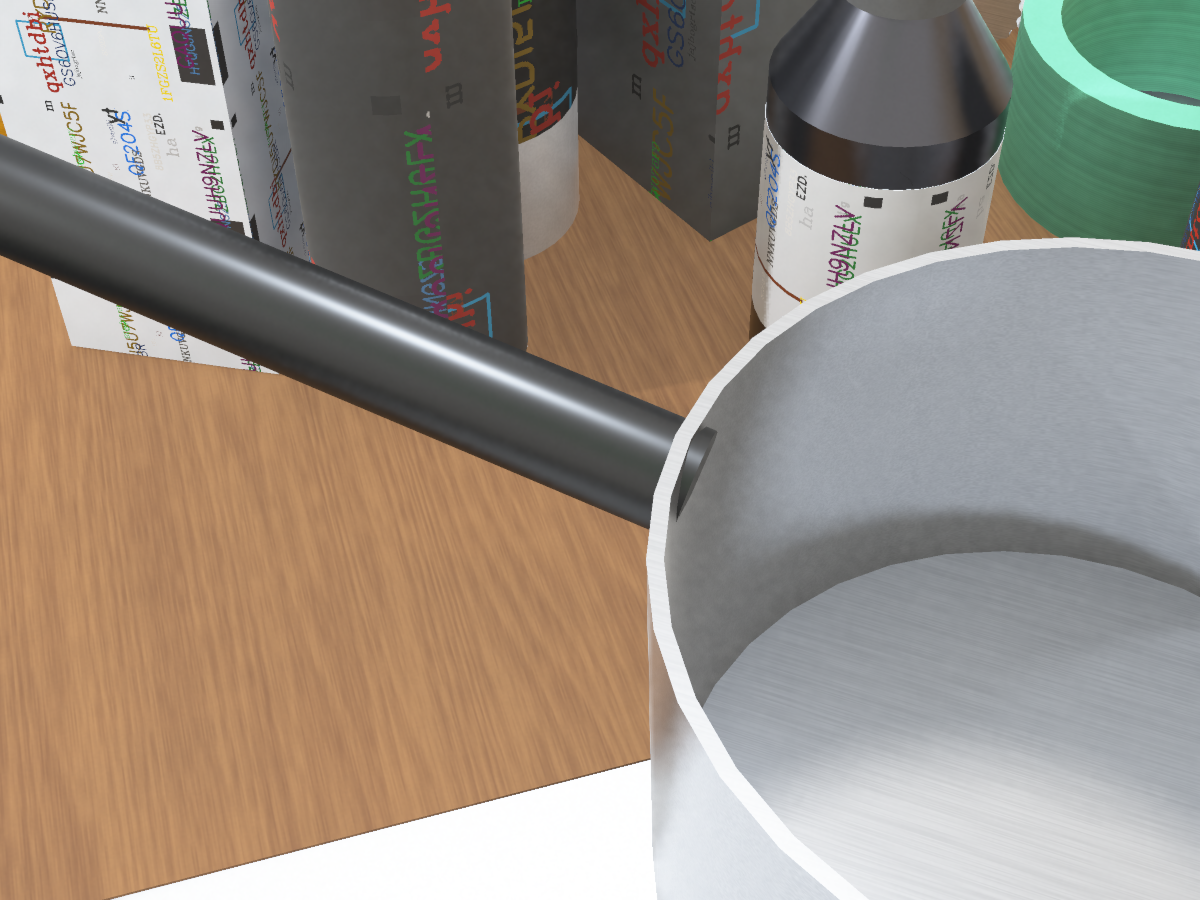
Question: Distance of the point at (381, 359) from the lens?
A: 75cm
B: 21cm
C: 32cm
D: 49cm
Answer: C

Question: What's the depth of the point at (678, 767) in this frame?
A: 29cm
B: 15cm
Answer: A

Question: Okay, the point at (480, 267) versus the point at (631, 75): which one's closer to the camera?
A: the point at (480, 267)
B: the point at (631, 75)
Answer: A

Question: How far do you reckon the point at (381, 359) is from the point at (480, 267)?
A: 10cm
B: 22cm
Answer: A

